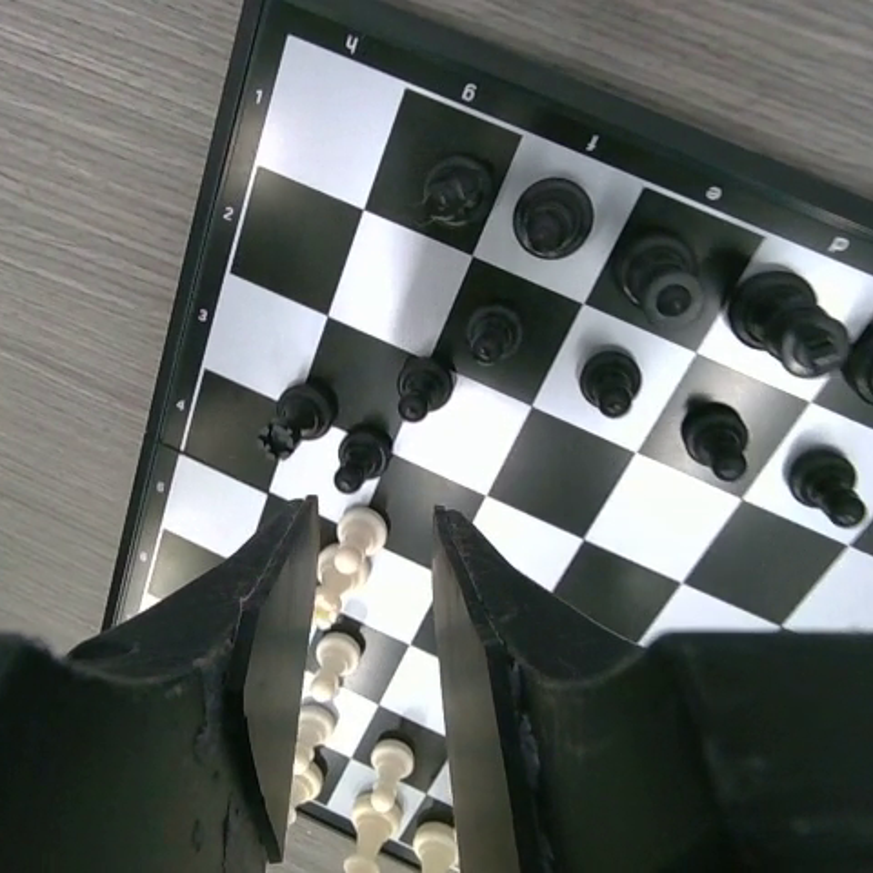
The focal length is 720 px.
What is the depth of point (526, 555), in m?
0.22
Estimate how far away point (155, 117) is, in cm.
20.9
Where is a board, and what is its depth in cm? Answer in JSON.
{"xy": [322, 277], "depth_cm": 19.9}
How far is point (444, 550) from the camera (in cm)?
11.7
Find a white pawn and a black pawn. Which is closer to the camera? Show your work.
White pawn: at (364, 531), depth ≈ 21.9 cm
Black pawn: at (821, 477), depth ≈ 18.0 cm
Depths: 18.0 < 21.9
Closer to the camera: black pawn
